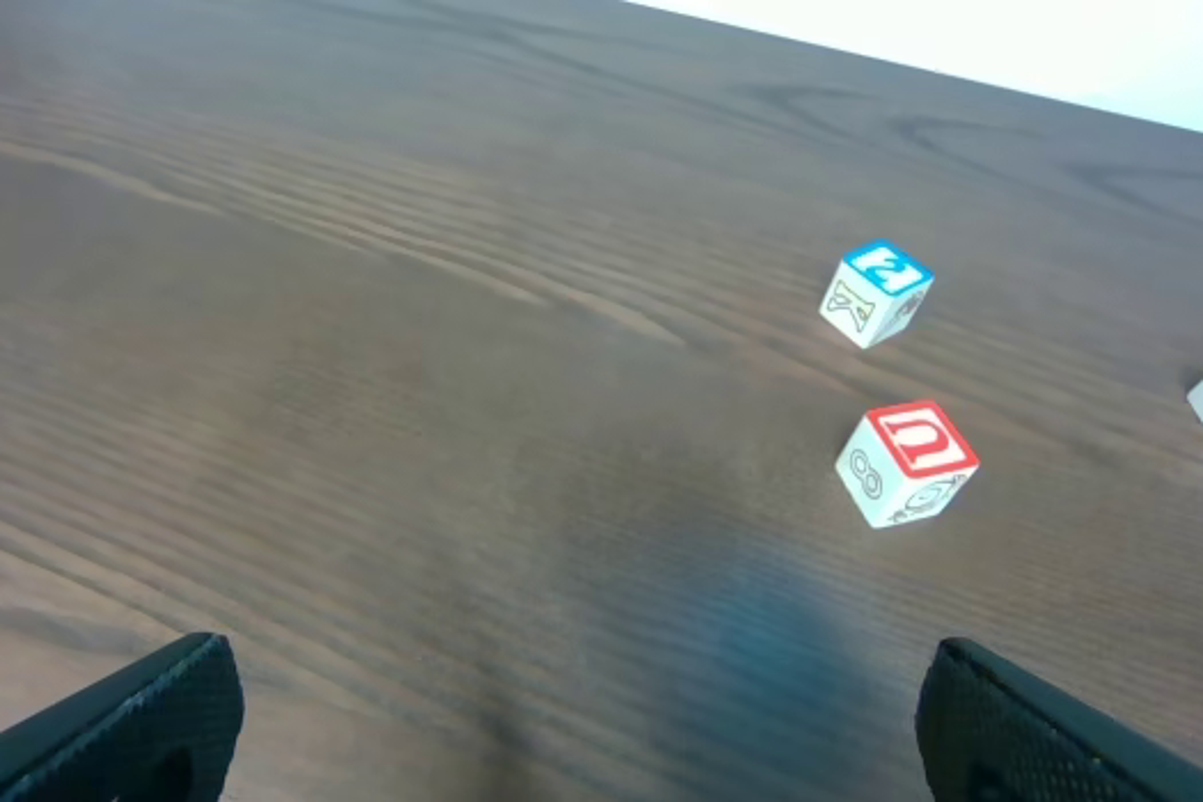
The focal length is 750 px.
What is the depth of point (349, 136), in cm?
39.6
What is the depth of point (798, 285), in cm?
34.9
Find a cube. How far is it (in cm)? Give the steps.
Position in the image: (906, 459)
Opposite edges: (853, 496), (954, 428)
Span in pixels = sqrt((954 - 853)^2 + (496 - 428)^2) = 122 px
True span ≈ 4.1 cm
Distance from the camera = focal length * true span / span in pixels = 750 * 4.1 / 122 = 25.2 cm
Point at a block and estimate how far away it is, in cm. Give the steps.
Position in the image: (881, 278)
Opposite edges: (848, 335), (900, 252)
Span in pixels = sqrt((900 - 848)^2 + (335 - 252)^2) = 98 px
True span ≈ 4.1 cm
Distance from the camera = focal length * true span / span in pixels = 750 * 4.1 / 98 = 31.4 cm
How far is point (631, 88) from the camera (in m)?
0.461
